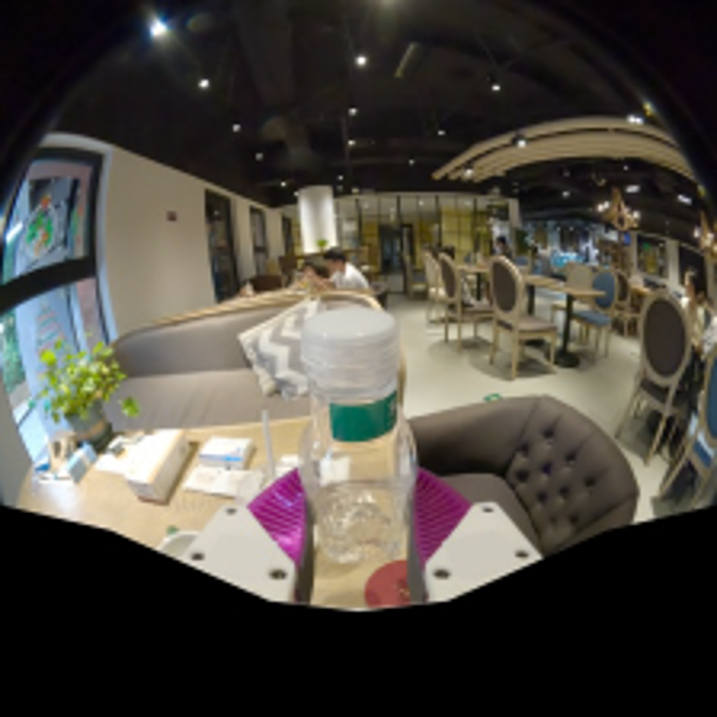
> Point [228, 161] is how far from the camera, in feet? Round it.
10
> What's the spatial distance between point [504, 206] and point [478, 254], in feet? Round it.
6
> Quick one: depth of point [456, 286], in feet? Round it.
8
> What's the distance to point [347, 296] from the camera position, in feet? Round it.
5
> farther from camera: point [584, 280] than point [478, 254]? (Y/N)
N
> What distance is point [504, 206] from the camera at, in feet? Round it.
17
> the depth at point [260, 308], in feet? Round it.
5
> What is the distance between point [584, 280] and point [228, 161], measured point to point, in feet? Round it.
18
